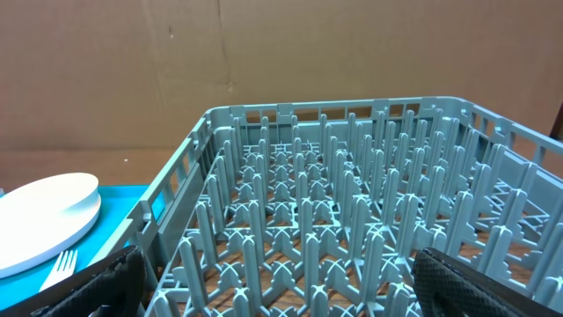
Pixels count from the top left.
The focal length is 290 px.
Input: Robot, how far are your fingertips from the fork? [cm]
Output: Around 35 cm
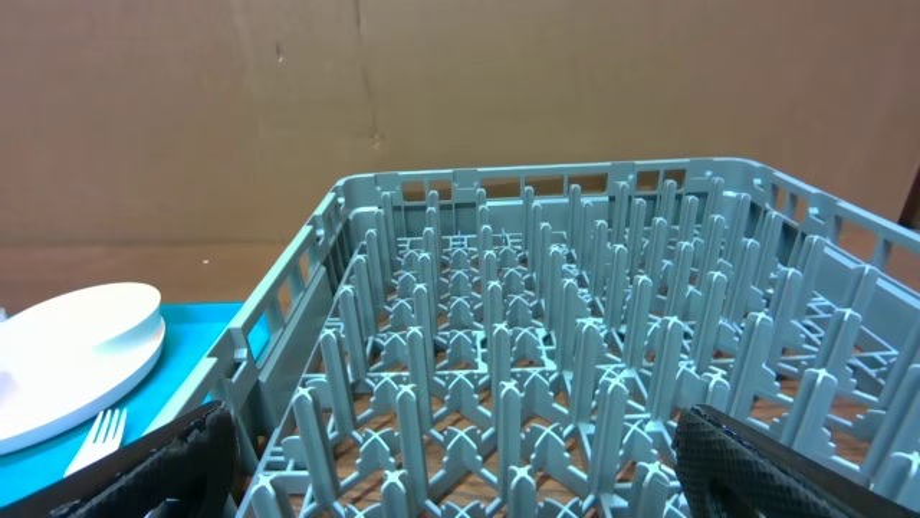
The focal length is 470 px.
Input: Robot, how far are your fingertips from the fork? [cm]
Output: Around 35 cm
